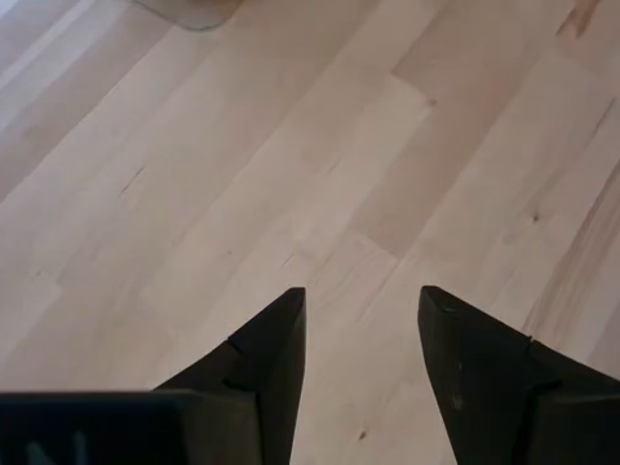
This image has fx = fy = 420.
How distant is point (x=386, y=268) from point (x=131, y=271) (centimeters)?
I get 19 cm.

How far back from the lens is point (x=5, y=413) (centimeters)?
It's 4 cm away.

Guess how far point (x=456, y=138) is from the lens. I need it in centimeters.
Somewhere near 33 cm.

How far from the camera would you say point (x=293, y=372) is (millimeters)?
About 83 mm.

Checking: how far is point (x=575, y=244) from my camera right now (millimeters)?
It's 301 mm away.

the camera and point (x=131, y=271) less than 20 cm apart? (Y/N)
N.

